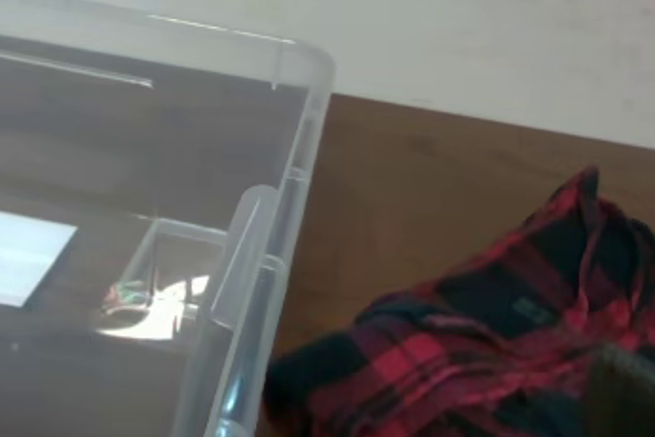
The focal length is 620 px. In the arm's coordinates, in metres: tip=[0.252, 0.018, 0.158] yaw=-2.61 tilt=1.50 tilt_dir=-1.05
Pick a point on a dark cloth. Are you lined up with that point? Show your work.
Dark cloth: at (424, 401)
Going straight down, the gripper lands: below the picture
Gap right in the picture ≈ 0.068 m
Gap up in the picture ≈ 0.102 m
Picture right, in the arm's axes = (cos(yaw), sin(yaw)) = (cos(-2.61), sin(-2.61)) = (-0.862, -0.507)
Picture up, in the arm's axes = (-sin(yaw), cos(yaw)) = (0.507, -0.862)
Move = gap right * picture right + gap up * picture up = 0.068 * (-0.862, -0.507) + 0.102 * (0.507, -0.862) = (-0.007, -0.122) m
New position = tip + move = (0.252, 0.018) + (-0.007, -0.122) = (0.245, -0.104) m
Length of the move = sqrt((-0.007)^2 + (-0.122)^2) = 0.122 m
Lined up (within 0.02 m)? 0.122 >= 0.02, so no
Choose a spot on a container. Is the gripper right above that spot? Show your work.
Container: at (48, 145)
Going straight down, the gripper lands: below the picture
Gap right in the picture ≈ -0.135 m
Gap up in the picture ≈ 0.274 m
Picture right, in the arm's axes = (cos(yaw), sin(yaw)) = (cos(-2.61), sin(-2.61)) = (-0.862, -0.507)
Picture up, in the arm's axes = (-sin(yaw), cos(yaw)) = (0.507, -0.862)
Move = gap right * picture right + gap up * picture up = -0.135 * (-0.862, -0.507) + 0.274 * (0.507, -0.862) = (0.255, -0.168) m
New position = tip + move = (0.252, 0.018) + (0.255, -0.168) = (0.507, -0.150) m
Length of the move = sqrt(0.255^2 + (-0.168)^2) = 0.305 m
Lined up (within 0.02 m)? 0.305 >= 0.02, so no
